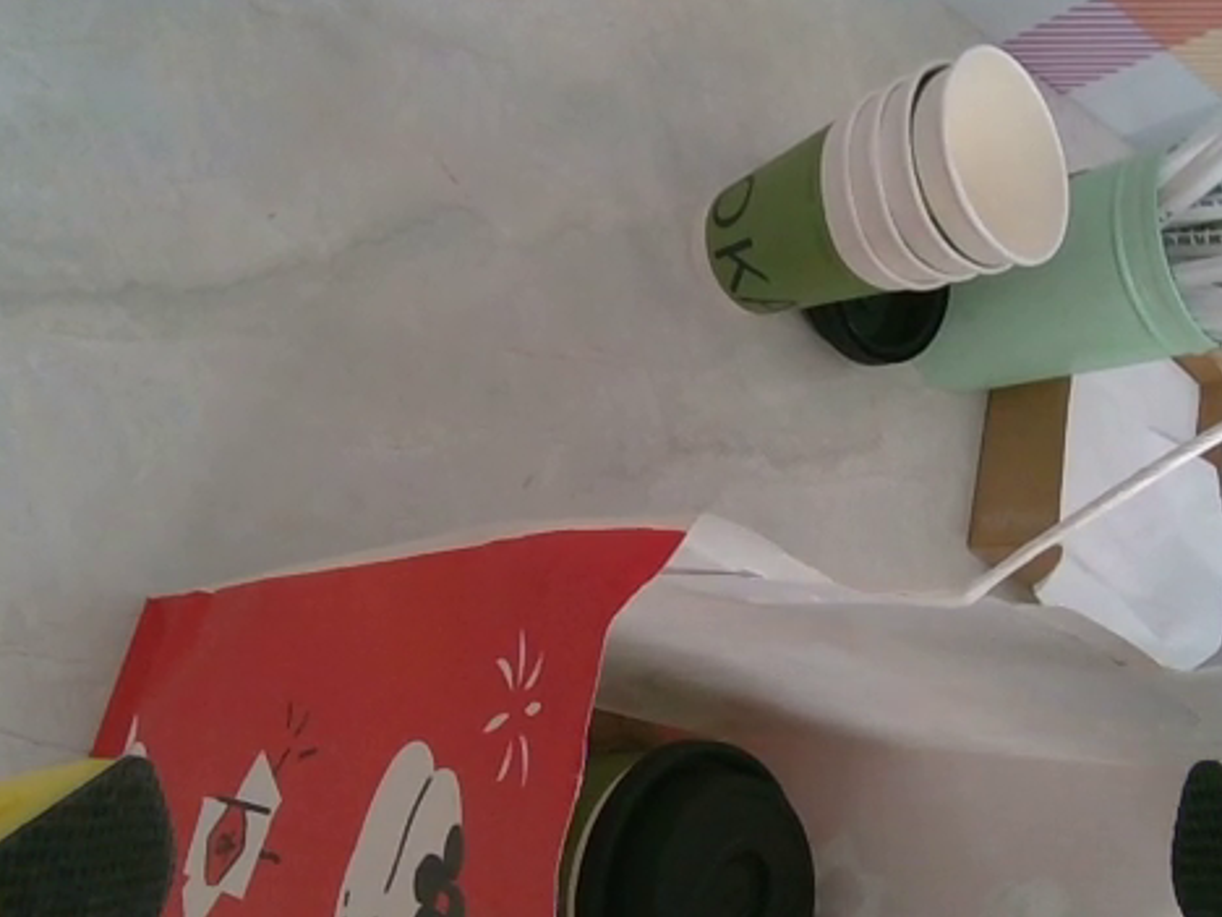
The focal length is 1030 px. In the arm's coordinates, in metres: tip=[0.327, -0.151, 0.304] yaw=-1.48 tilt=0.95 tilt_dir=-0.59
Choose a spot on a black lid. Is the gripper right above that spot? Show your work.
Black lid: pixel (698, 889)
Where the gripper would land: (33, 715)
Gap right in the image ≈ 0.150 m
Gap up in the image ≈ -0.050 m
Image right, in the arm's axes = (cos(yaw), sin(yaw)) = (cos(-1.48), sin(-1.48)) = (0.091, -0.996)
Image up, in the arm's axes = (-sin(yaw), cos(yaw)) = (0.996, 0.091)
Move = gap right × image right + gap up × image up = 0.150 × (0.091, -0.996) + (-0.050) × (0.996, 0.091) = (-0.036, -0.154) m
Target = tip + move = (0.327, -0.151) + (-0.036, -0.154) = (0.291, -0.305) m
Length of the move = √((-0.036)² + (-0.154)²) = 0.158 m
Lined up (within 0.02 m)? 0.158 ≥ 0.02, so no
